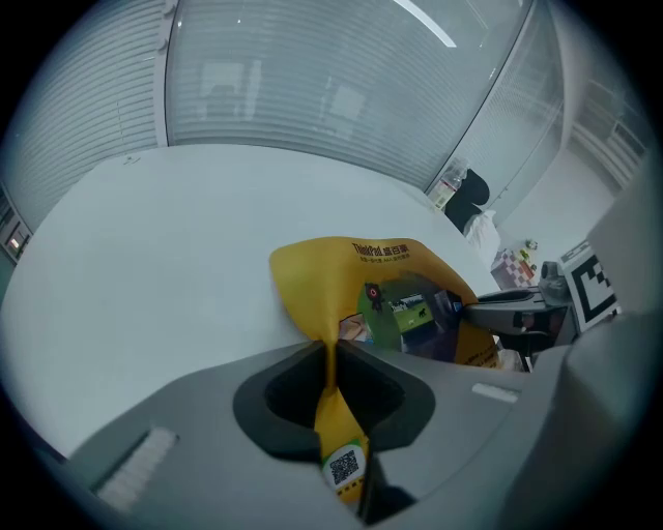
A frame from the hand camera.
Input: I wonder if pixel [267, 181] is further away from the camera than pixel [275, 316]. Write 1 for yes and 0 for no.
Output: 1
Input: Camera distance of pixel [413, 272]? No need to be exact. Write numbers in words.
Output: Twenty centimetres.
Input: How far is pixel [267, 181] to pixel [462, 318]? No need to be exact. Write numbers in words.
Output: Thirty-five centimetres.
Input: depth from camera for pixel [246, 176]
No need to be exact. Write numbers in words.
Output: Twenty-two centimetres.
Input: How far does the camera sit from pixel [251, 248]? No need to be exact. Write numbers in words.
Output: Fifteen centimetres.
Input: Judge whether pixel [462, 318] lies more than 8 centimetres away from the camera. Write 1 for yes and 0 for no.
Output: 1
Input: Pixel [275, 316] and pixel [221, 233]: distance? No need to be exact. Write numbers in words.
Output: Eleven centimetres.
